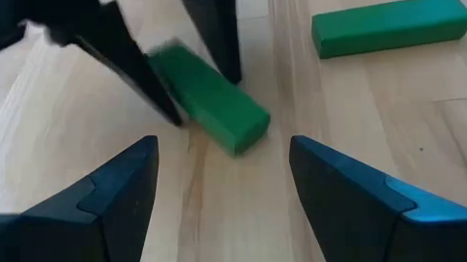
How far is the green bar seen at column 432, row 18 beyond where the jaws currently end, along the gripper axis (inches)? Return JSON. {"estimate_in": 2.8}
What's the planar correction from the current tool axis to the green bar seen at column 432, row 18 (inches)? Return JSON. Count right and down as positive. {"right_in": 4.5, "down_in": -1.6}
